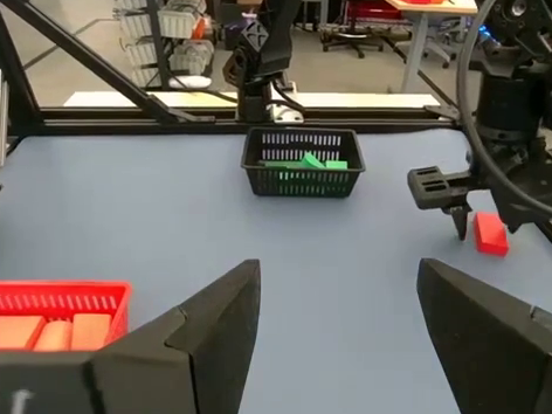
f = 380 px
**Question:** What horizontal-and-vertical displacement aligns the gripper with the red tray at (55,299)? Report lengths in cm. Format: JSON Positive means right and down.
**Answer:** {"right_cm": -20.7, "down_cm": 11.7}

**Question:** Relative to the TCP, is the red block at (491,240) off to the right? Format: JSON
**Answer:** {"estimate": true}

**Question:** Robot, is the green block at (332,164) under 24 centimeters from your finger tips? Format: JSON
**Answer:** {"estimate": false}

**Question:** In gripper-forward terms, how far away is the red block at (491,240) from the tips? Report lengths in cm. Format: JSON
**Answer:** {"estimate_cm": 28.7}

